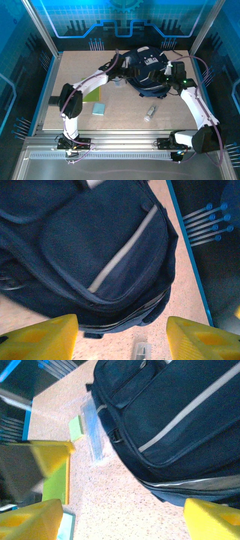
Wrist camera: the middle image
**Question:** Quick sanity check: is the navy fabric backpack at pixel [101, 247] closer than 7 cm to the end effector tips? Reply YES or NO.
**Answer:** NO

